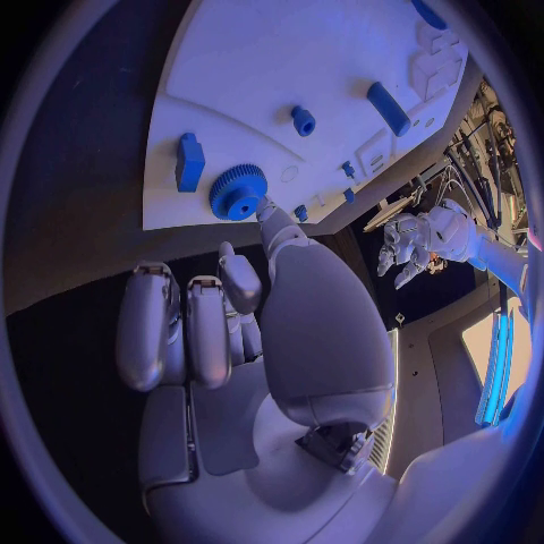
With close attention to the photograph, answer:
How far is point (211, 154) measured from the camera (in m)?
0.095

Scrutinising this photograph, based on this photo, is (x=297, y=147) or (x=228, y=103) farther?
(x=297, y=147)

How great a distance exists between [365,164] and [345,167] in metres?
0.052

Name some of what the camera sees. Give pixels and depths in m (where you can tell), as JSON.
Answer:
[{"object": "cylinder", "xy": [389, 108]}, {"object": "block", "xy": [189, 162], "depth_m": 0.066}, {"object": "small peg", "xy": [302, 119], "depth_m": 0.083}]

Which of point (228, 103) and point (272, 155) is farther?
point (272, 155)

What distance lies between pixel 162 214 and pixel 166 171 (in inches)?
1.71

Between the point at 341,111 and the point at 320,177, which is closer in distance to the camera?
the point at 341,111

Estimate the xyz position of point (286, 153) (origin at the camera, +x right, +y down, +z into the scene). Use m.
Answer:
(0.017, -0.089, 0.126)

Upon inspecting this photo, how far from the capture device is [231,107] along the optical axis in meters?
0.070

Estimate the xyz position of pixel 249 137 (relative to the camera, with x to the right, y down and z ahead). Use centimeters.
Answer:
(-1.3, -8.0, 9.6)

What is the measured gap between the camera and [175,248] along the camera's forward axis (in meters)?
0.187

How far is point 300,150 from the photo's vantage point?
129 millimetres

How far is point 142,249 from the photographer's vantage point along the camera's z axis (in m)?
0.144

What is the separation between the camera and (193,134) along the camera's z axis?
7.3 centimetres

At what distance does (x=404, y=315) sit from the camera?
219.3 cm

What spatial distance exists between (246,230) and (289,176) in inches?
4.56

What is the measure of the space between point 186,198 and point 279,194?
11.2 centimetres

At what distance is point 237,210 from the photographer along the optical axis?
5.23 inches
